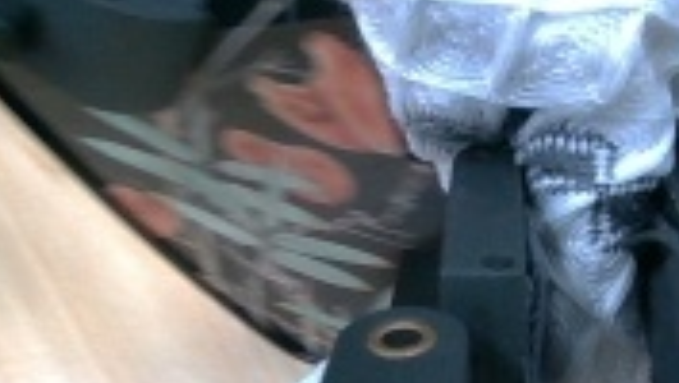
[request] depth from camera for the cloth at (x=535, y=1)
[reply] It's 75 mm away.
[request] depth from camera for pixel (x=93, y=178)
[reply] It's 159 mm away.
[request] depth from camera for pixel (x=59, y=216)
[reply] It's 224 mm away.
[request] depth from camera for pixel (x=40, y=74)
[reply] It's 126 mm away.
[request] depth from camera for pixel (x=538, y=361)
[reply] It's 84 mm away.
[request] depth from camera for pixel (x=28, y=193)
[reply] It's 229 mm away.
